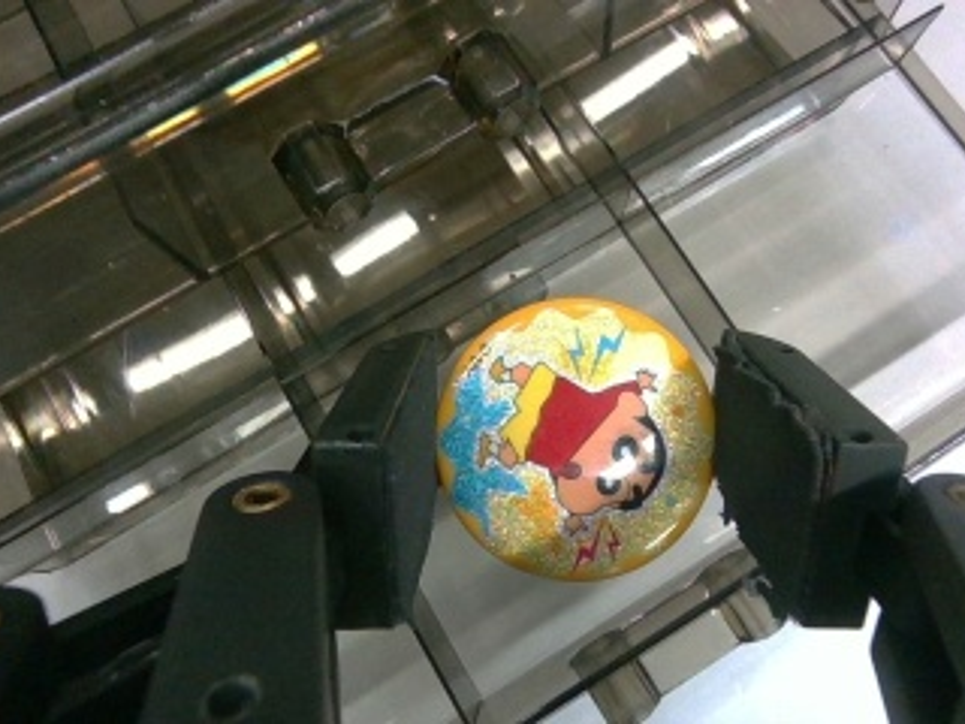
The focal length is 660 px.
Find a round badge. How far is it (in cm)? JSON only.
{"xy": [574, 423], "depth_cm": 9.1}
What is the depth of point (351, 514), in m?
0.073
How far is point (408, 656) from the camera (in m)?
0.146
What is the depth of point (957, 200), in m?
0.170
